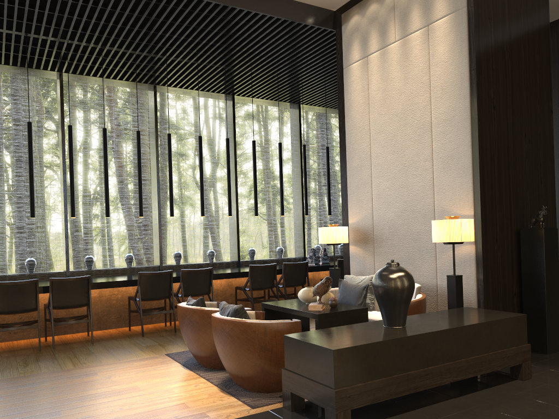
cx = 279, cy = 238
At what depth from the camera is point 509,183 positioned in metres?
4.81

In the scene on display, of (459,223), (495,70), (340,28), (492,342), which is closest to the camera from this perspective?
(492,342)

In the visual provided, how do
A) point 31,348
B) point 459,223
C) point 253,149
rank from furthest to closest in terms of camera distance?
point 253,149
point 31,348
point 459,223

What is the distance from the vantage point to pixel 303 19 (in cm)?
614

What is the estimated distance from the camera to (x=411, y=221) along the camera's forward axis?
5371 mm

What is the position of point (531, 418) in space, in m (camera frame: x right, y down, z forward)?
(1.60, 1.14, 3.06)

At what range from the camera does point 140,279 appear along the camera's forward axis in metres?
6.25

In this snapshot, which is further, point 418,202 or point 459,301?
point 418,202

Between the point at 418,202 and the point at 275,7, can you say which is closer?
the point at 418,202

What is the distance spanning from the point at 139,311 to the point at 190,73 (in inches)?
159

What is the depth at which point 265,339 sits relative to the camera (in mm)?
3622

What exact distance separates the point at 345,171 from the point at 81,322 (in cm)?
382

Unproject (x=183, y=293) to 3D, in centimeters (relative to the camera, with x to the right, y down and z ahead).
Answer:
(-131, 75, 660)

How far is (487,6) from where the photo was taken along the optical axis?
4.68m

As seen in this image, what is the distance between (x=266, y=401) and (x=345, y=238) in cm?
291

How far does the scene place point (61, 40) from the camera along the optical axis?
21.5 feet

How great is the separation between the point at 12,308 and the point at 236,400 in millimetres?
3371

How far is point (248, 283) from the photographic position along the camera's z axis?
7909 millimetres

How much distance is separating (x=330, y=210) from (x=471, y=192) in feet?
13.9

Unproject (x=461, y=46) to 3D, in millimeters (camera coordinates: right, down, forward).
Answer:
(1784, -1878, 4736)

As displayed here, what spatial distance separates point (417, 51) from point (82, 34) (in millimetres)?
4629

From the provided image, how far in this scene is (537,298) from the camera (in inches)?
184
